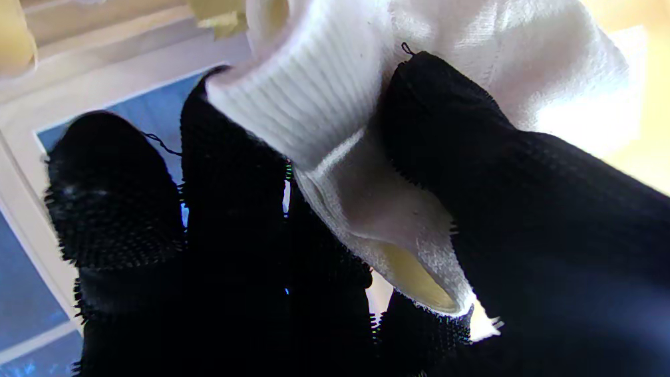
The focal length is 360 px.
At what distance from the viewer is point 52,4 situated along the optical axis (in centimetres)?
37.1

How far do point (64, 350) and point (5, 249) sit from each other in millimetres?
135

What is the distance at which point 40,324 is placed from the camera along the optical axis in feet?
1.347

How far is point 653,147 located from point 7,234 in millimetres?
893

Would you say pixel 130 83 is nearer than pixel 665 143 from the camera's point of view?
Yes

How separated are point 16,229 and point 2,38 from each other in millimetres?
202

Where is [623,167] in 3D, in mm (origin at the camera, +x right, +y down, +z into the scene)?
(454, -34, 581)

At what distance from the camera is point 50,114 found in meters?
0.377

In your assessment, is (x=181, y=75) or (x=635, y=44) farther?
(x=635, y=44)

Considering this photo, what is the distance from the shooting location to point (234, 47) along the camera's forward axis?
40.3cm

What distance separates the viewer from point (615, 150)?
567 mm

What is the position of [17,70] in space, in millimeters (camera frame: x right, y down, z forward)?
(-331, -124, 363)

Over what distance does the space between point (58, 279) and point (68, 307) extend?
0.116 feet

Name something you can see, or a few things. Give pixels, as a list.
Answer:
- ribbed cuff (304, 105)

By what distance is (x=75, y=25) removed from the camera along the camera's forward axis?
373 mm

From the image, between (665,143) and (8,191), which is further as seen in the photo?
(665,143)

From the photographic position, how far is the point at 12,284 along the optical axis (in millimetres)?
398

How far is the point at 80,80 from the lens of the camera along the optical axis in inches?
14.86
